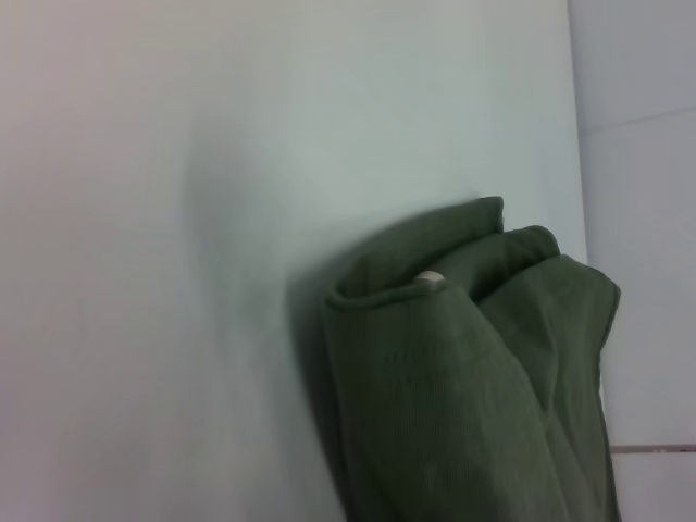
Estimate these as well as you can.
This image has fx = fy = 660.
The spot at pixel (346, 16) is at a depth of 0.246 meters.
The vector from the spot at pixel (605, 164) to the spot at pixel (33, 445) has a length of 0.760 meters.
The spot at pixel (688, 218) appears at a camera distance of 0.701 meters.
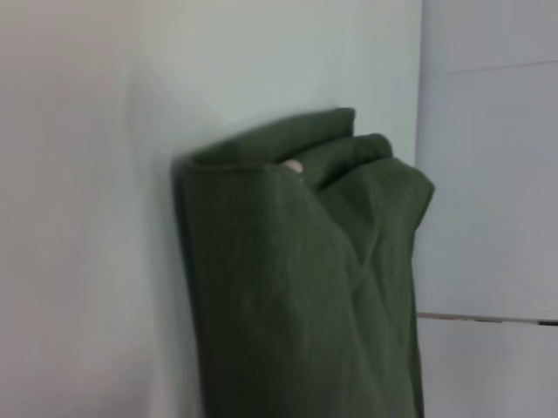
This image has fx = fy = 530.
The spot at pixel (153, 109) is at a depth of 0.174 meters.
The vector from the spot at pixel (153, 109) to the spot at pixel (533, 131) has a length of 0.685 meters.
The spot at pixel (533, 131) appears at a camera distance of 0.730 meters.
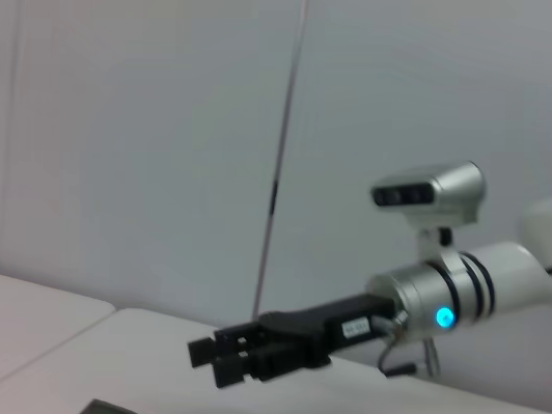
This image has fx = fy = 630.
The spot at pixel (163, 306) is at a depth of 0.837 meters.
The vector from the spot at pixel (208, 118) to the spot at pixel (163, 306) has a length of 0.257 meters.
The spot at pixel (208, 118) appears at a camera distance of 0.788 meters.
